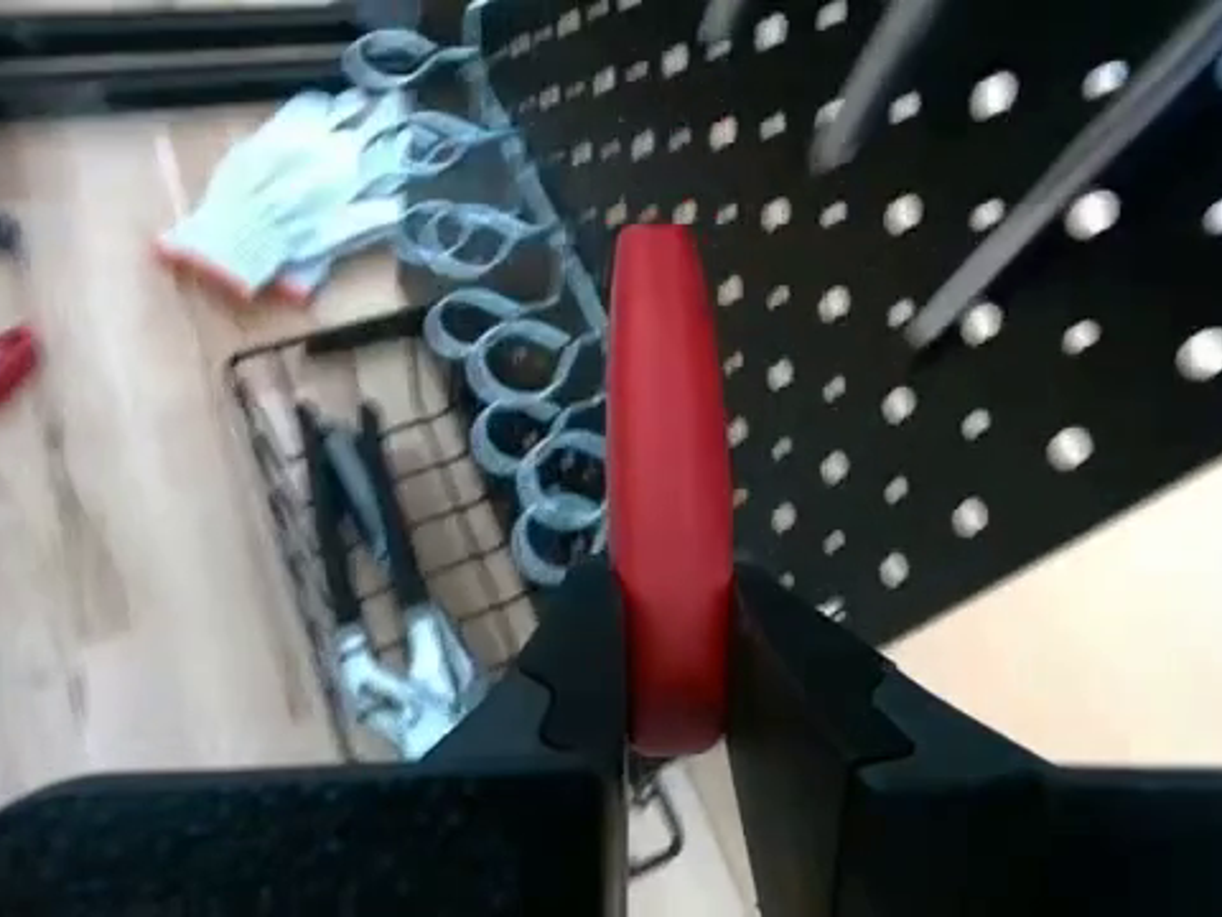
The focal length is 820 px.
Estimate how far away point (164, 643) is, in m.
0.368
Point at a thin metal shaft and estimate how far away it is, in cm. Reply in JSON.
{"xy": [1073, 177], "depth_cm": 11.8}
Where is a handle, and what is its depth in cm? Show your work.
Pixel: (665, 411)
Edges: (655, 224), (682, 753)
Span in pixels = sqrt((682 - 655)^2 + (753 - 224)^2) = 530 px
Physical span ≈ 7.2 cm
Distance from the camera = focal length * physical span / span in pixels = 820 * 7.2 / 530 = 11.1 cm
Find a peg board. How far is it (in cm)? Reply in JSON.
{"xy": [925, 467], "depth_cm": 15.6}
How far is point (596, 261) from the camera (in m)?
0.245
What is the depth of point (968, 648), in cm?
47.4
